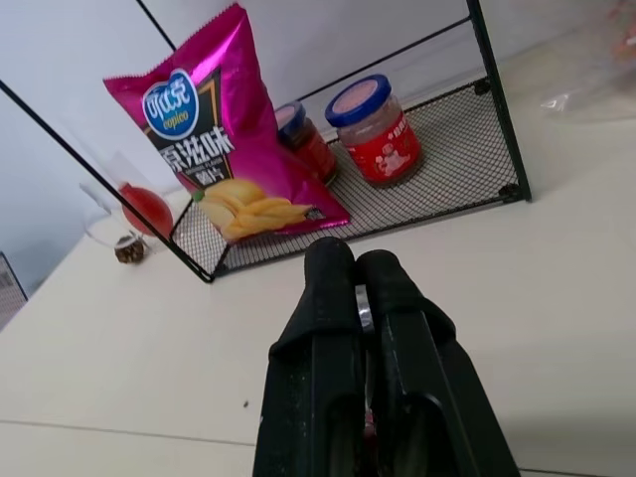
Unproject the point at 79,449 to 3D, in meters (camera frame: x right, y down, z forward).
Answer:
(-0.195, 0.175, 0.321)

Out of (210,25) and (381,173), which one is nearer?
(210,25)

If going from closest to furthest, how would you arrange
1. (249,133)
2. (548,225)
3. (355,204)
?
(548,225) → (249,133) → (355,204)

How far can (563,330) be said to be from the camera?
0.624 feet

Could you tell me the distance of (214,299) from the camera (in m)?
0.377

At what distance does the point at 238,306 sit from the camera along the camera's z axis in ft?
1.146

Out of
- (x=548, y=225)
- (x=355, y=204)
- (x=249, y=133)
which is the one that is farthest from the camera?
(x=355, y=204)

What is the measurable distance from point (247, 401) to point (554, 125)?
30.1 cm

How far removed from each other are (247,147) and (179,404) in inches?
7.96

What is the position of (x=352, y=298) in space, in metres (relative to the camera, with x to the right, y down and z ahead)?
(0.007, 0.011, 0.075)

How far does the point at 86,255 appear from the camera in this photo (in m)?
0.684

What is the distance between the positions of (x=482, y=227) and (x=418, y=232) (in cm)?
4.6

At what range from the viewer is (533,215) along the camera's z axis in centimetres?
24.9

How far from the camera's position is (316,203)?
33.3 centimetres

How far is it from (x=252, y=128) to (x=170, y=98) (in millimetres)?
63

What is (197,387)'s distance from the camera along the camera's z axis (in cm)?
30.2

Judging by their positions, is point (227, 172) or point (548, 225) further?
point (227, 172)

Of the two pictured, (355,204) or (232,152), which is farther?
(355,204)

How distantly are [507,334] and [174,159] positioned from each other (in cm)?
26.4

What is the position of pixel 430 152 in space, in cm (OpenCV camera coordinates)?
(10.6, -7.8, 35.8)

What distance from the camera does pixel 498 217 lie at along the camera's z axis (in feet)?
0.864

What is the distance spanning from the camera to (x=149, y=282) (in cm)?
47.9

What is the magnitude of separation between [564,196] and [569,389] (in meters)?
0.128
